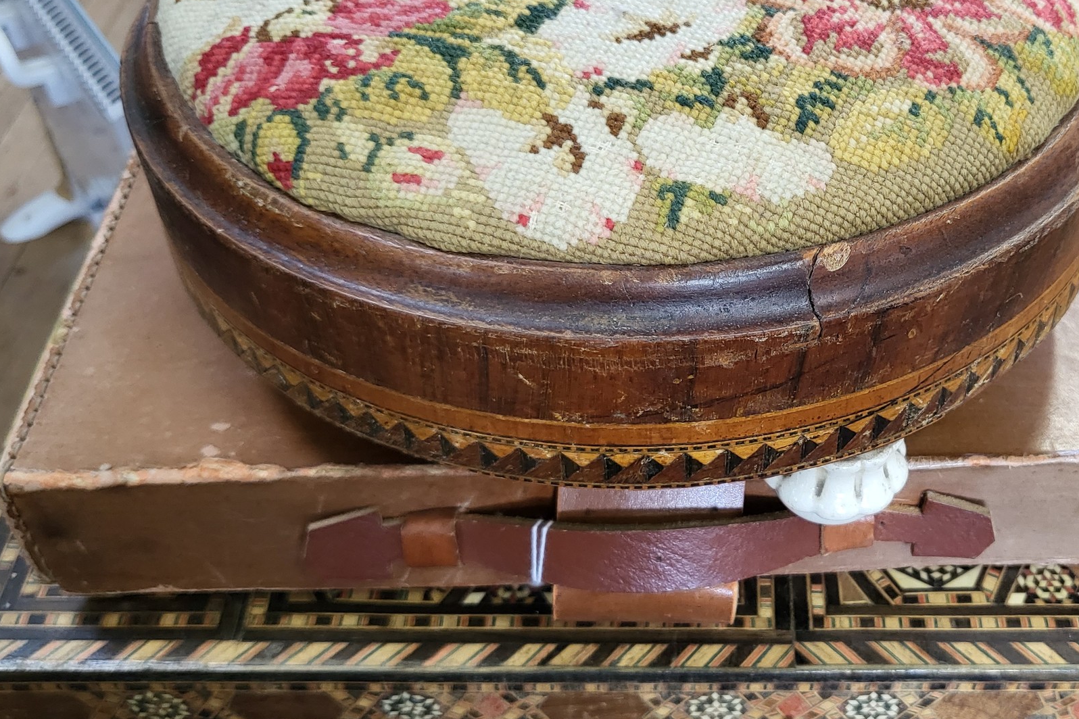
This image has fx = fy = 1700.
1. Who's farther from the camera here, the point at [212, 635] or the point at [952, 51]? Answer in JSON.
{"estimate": "point at [212, 635]"}
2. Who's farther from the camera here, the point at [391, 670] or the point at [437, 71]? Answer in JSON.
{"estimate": "point at [391, 670]"}
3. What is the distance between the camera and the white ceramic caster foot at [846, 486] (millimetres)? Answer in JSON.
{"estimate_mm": 511}
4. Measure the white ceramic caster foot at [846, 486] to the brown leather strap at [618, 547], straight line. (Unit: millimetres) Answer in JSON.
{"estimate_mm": 72}
